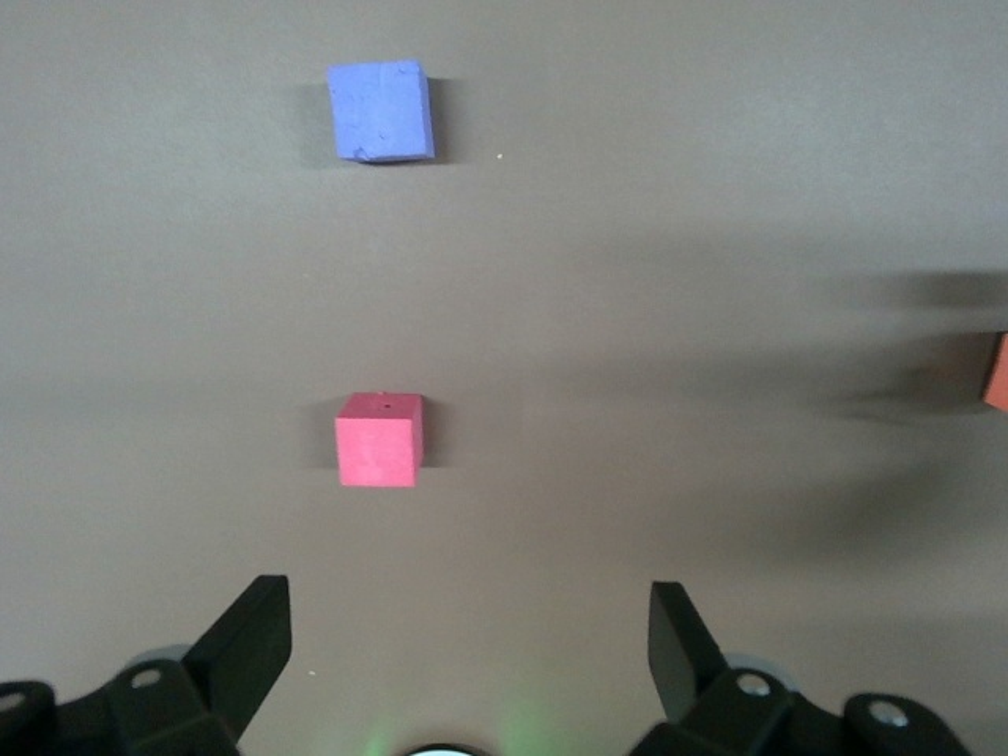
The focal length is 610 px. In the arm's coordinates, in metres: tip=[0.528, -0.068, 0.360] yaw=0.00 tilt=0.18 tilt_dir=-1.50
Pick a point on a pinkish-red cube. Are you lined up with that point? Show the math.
Pinkish-red cube: at (380, 426)
Where the gripper would land: (490, 343)
Offset right in the image ≈ -0.087 m
Offset up in the image ≈ -0.052 m
Image right, in the arm's axes = (cos(yaw), sin(yaw)) = (cos(0.00), sin(0.00)) = (1.000, 0.000)
Image up, in the arm's axes = (-sin(yaw), cos(yaw)) = (0.000, 1.000)
Move = offset right × image right + offset up × image up = -0.087 × (1.000, 0.000) + (-0.052) × (0.000, 1.000) = (-0.087, -0.052) m
Target = tip + move = (0.528, -0.068) + (-0.087, -0.052) = (0.441, -0.120) m
Distance to move = √((-0.087)² + (-0.052)²) = 0.101 m
Lined up (within 0.02 m)? 0.101 ≥ 0.02, so no
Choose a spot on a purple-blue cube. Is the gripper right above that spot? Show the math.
Purple-blue cube: at (380, 98)
Where the gripper would land: (490, 343)
Offset right in the image ≈ -0.068 m
Offset up in the image ≈ 0.182 m
Image right, in the arm's axes = (cos(yaw), sin(yaw)) = (cos(0.00), sin(0.00)) = (1.000, 0.000)
Image up, in the arm's axes = (-sin(yaw), cos(yaw)) = (0.000, 1.000)
Move = offset right × image right + offset up × image up = -0.068 × (1.000, 0.000) + 0.182 × (0.000, 1.000) = (-0.068, 0.182) m
Target = tip + move = (0.528, -0.068) + (-0.068, 0.182) = (0.460, 0.114) m
Distance to move = √((-0.068)² + 0.182²) = 0.194 m
Lined up (within 0.02 m)? 0.194 ≥ 0.02, so no
